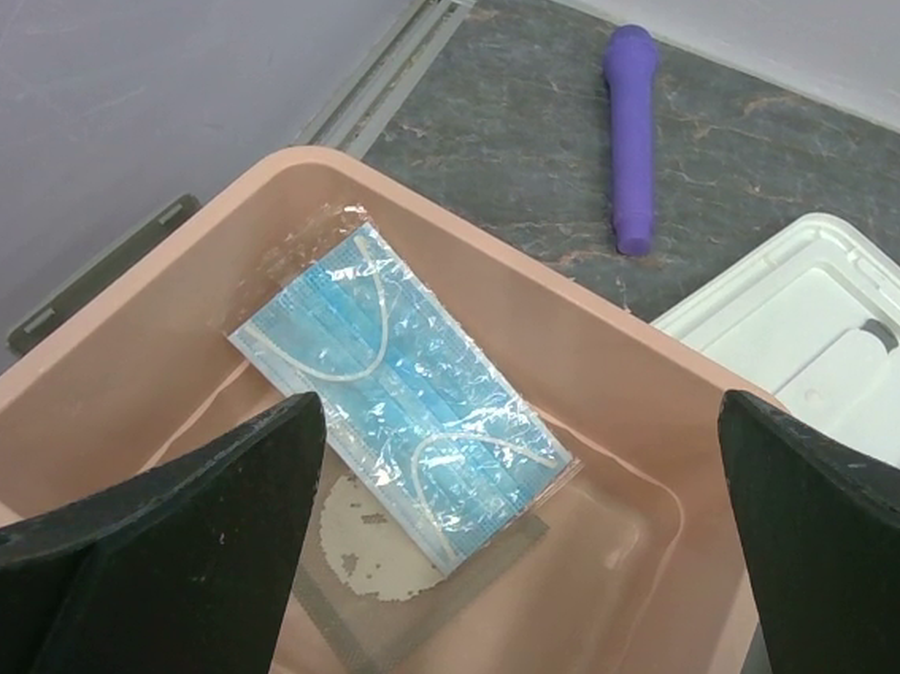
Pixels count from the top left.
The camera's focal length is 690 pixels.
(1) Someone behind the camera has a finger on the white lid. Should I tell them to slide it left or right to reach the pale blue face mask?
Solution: left
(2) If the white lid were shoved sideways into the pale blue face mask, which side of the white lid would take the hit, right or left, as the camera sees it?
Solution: left
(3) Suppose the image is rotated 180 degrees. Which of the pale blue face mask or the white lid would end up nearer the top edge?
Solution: the pale blue face mask
